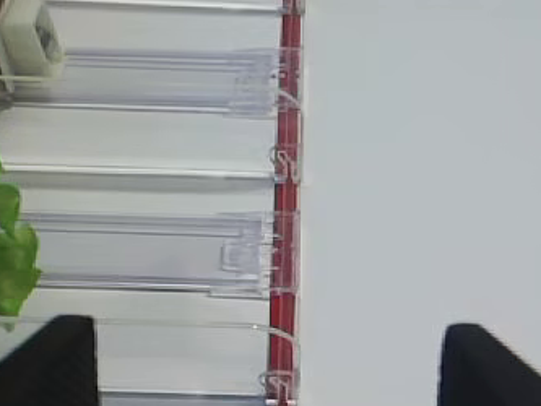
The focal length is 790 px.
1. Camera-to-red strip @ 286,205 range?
Approximately 350 millimeters.
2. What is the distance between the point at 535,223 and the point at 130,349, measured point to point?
182 millimeters or so.
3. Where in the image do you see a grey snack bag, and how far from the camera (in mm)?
I can't spot any grey snack bag.
